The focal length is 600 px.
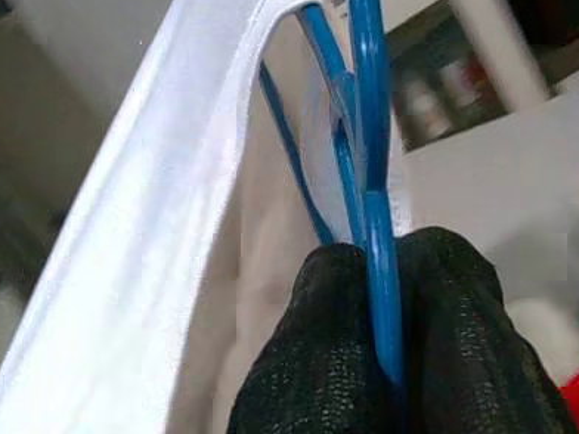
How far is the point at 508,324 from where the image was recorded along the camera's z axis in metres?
0.069

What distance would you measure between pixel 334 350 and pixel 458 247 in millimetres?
27

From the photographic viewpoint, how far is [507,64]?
38.49 inches

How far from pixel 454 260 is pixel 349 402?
2.7 centimetres

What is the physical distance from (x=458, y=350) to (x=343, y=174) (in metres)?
0.069

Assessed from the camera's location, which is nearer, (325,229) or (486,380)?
(486,380)

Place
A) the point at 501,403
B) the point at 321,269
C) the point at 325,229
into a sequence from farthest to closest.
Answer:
the point at 325,229 → the point at 321,269 → the point at 501,403

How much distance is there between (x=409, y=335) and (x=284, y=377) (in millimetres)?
19

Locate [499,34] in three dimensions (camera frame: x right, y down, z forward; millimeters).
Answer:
(352, -305, 965)

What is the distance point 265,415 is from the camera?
0.063m

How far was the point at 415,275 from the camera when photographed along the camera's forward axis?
79 millimetres

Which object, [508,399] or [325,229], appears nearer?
[508,399]

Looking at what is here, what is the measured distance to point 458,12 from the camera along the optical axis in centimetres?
96.0

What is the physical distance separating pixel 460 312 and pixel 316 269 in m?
0.022

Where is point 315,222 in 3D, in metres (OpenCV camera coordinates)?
(0.007, 0.001, 0.159)

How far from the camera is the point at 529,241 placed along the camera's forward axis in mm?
396

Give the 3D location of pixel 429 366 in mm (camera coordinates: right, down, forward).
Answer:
(16, 17, 66)

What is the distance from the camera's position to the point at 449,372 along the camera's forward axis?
63 millimetres

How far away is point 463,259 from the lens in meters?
0.080

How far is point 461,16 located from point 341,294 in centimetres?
98.9

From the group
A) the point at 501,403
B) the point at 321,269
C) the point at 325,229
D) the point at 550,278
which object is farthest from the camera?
the point at 550,278

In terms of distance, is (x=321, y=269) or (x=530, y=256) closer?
(x=321, y=269)

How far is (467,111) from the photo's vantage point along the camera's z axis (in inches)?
41.32
